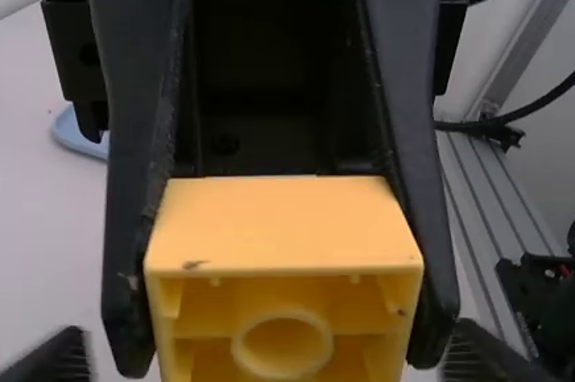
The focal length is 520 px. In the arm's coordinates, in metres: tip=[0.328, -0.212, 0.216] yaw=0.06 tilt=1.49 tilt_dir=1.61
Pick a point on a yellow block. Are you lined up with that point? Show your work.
Yellow block: at (284, 225)
Spot straight below the gripper: (268, 351)
Gap right in the picture ~ -0.008 m (as if seen from straight overhead; perspective puts the point's pixel right of the landing spot)
Gap up in the picture ~ -0.011 m (as if seen from straight overhead; perspective puts the point's pixel above the landing spot)
Picture right, in the arm's axes = (cos(yaw), sin(yaw)) = (cos(0.06), sin(0.06)) = (0.998, 0.060)
Picture up, in the arm's axes = (-sin(yaw), cos(yaw)) = (-0.060, 0.998)
Move = gap right * picture right + gap up * picture up = -0.008 * (0.998, 0.060) + (-0.011) * (-0.060, 0.998) = (-0.007, -0.011) m
New position = tip + move = (0.328, -0.212) + (-0.007, -0.011) = (0.321, -0.223) m
Distance to move = sqrt((-0.007)**2 + (-0.011)**2) = 0.013 m
Lined up (within 0.02 m)? 0.013 < 0.02, so yes
